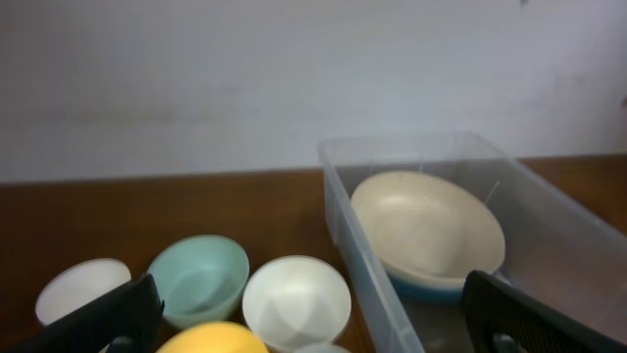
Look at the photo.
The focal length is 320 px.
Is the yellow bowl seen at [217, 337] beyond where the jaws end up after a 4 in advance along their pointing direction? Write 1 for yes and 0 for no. 1
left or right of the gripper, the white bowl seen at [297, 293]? To reach the white bowl seen at [297, 293], the hand has to go left.
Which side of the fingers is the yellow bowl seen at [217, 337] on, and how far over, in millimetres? With respect to the gripper tips, the lateral displacement of the yellow bowl seen at [217, 337] is 100 mm left.
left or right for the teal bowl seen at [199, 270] In the photo, the teal bowl seen at [199, 270] is found to the left of the gripper.
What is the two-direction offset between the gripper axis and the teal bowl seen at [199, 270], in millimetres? In the gripper's frame, pointing the fingers straight at the teal bowl seen at [199, 270] calls for a shift of 158 mm left and 233 mm down.
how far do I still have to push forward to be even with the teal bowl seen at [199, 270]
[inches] In the gripper's forward direction, the gap from the tips to the teal bowl seen at [199, 270] measures 10.4 in.
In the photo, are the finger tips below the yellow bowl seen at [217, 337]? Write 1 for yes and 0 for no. 0.
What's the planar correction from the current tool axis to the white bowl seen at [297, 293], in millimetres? The sideways and vertical offset from the gripper's axis to the white bowl seen at [297, 293] is 22 mm left and 243 mm down.
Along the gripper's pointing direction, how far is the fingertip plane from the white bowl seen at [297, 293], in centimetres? The fingertips would come level with the white bowl seen at [297, 293] after a forward move of 23.2 cm.
